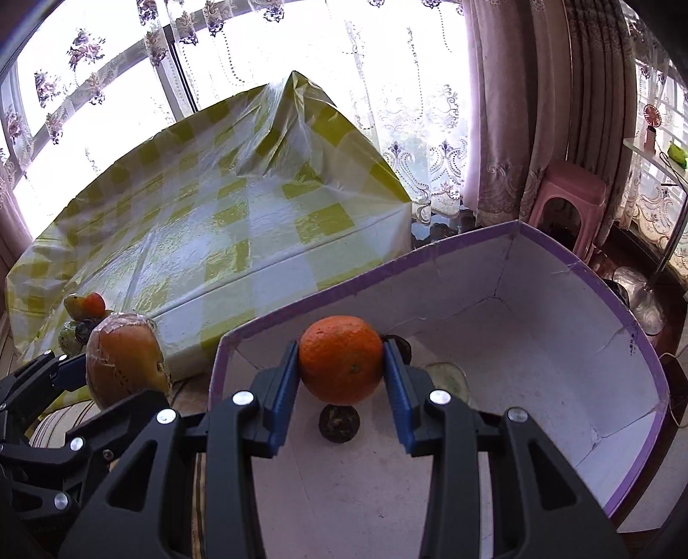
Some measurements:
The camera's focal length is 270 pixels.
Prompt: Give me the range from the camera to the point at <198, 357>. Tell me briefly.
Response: 20.2 centimeters, roughly.

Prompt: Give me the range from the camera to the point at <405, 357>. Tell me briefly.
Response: 25.0 centimeters, roughly.

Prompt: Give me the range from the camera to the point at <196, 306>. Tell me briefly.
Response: 23.4 centimeters, roughly.

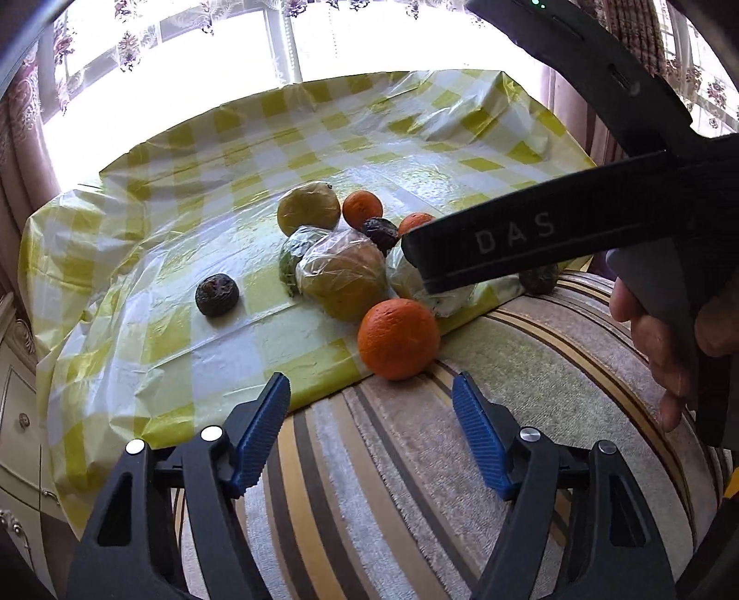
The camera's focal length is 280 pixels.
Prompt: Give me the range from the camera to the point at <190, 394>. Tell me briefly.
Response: 16.3 centimeters, roughly.

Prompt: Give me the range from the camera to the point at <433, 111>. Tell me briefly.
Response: 49.1 centimeters, roughly.

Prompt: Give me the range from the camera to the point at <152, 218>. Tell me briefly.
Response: 40.4 centimeters, roughly.

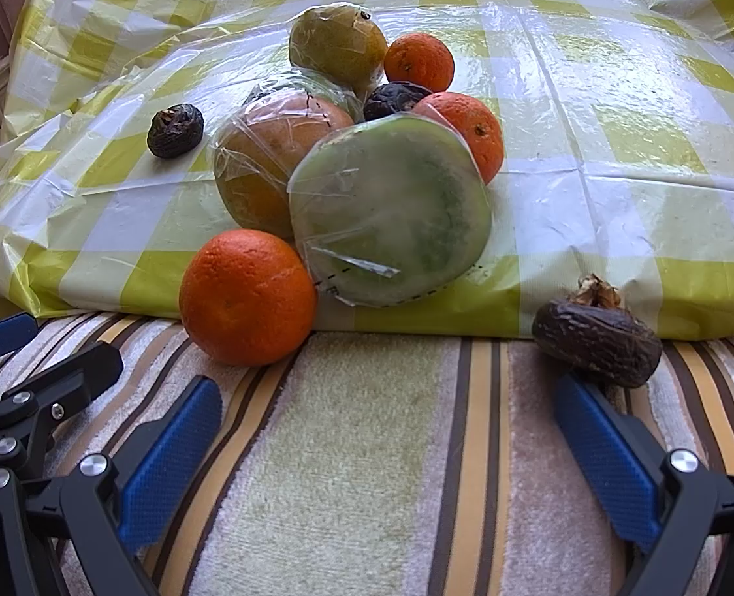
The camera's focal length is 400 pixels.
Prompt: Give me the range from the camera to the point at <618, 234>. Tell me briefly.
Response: 13.5 centimeters, roughly.

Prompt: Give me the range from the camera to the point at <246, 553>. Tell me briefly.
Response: 7.8 centimeters, roughly.

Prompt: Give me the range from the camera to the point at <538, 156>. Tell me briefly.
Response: 16.5 centimeters, roughly.

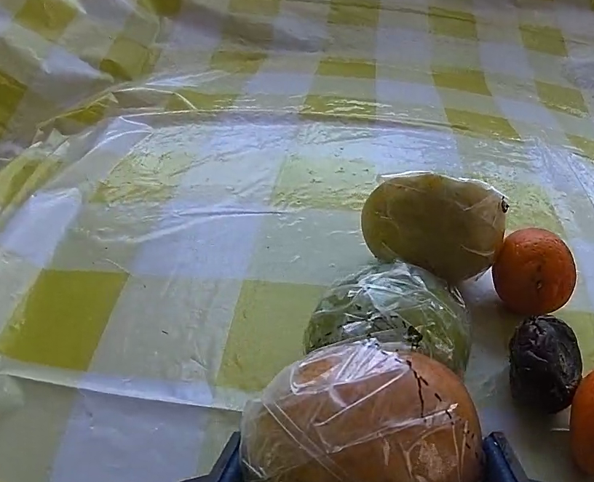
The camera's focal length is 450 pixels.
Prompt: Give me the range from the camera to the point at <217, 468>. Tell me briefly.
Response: 9.1 centimeters, roughly.

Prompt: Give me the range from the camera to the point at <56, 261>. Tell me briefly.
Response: 21.7 centimeters, roughly.

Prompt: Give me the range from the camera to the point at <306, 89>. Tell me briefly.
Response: 37.8 centimeters, roughly.

